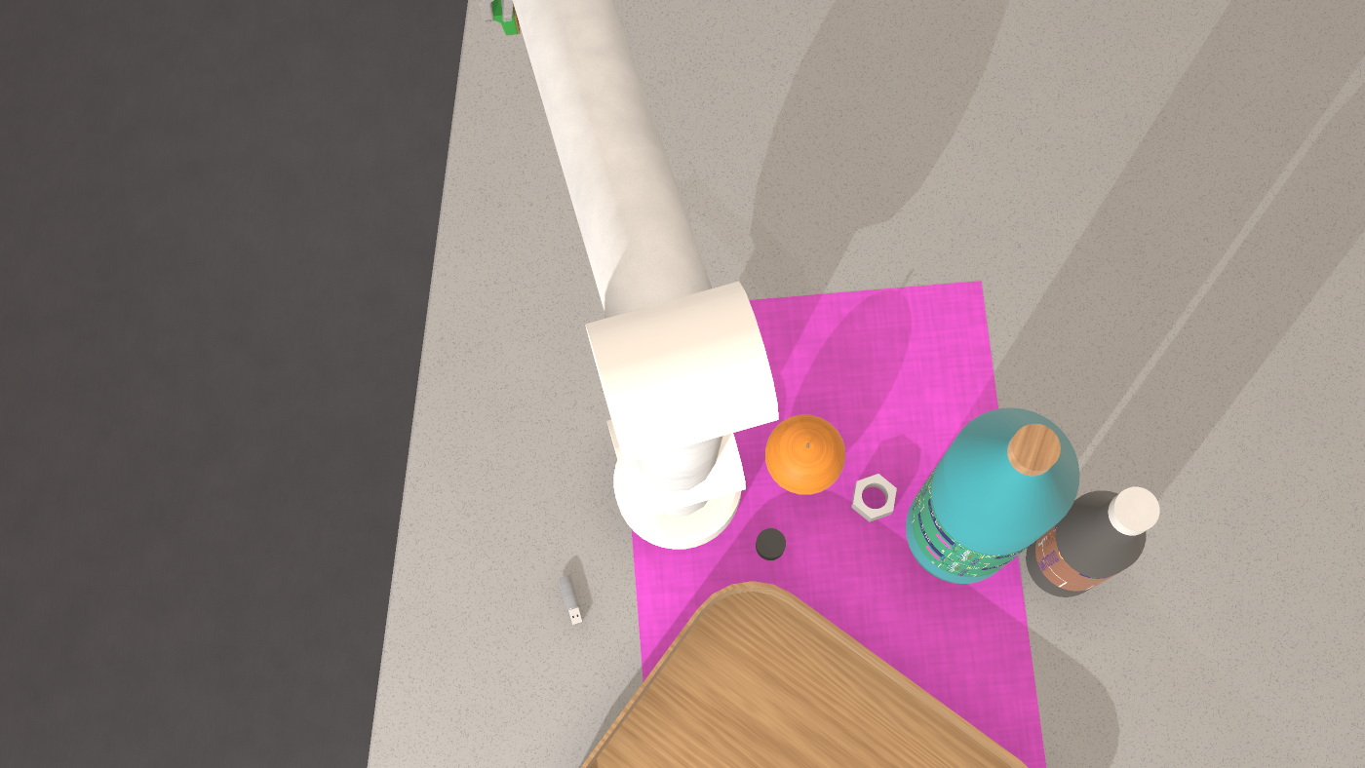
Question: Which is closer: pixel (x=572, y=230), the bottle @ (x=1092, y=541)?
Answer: bottle @ (x=1092, y=541)

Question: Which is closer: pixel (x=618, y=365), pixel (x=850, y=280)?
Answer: pixel (x=618, y=365)

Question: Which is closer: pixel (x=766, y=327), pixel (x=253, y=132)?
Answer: pixel (x=766, y=327)

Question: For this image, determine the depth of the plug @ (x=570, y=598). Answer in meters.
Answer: 1.31

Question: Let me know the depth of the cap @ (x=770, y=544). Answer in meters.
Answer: 1.32

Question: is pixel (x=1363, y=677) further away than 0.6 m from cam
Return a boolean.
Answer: true

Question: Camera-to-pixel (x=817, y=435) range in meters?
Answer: 1.30

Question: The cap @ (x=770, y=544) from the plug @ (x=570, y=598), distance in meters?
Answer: 0.16

